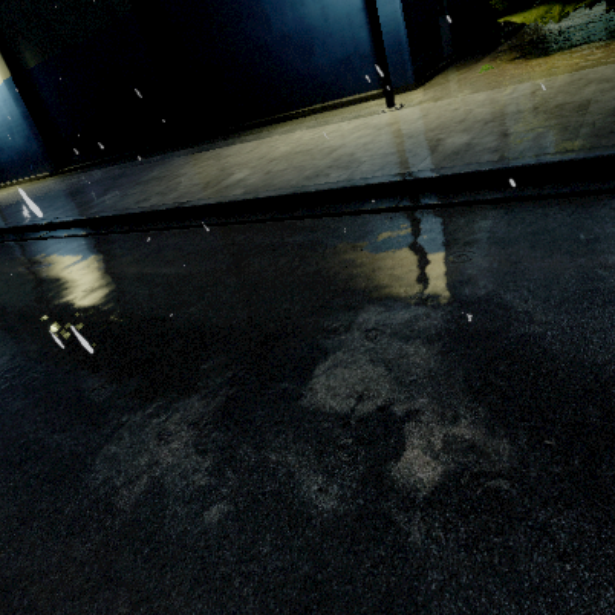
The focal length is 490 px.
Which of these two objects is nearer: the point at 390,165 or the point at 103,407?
the point at 103,407

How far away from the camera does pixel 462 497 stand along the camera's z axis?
8.49ft

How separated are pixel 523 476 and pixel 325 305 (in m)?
2.46

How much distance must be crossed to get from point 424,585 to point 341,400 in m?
1.36

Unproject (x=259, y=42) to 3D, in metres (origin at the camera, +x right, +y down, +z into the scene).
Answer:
(-1.70, -9.24, 16.50)

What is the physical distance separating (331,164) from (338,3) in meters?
9.13

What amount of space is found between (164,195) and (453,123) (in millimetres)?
6050

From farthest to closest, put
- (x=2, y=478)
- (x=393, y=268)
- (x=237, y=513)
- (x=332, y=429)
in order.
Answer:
(x=393, y=268)
(x=2, y=478)
(x=332, y=429)
(x=237, y=513)

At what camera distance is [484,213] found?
559 centimetres

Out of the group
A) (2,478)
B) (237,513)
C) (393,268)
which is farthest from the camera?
(393,268)

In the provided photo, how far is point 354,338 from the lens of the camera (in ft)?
13.4

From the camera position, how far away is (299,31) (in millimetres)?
15675

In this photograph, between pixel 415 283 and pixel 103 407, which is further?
pixel 415 283

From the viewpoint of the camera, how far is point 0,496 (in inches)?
137

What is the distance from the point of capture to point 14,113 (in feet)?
83.1

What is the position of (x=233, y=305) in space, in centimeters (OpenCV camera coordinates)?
(-82, -3, 526)

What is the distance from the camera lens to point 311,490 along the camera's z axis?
2.85 metres

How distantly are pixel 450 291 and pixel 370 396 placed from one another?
56.2 inches

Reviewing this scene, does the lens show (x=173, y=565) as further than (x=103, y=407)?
No

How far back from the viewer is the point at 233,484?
120 inches

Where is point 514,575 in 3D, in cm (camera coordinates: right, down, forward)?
(86, 113, 221)

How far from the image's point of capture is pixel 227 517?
2.83 meters

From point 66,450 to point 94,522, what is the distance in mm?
938
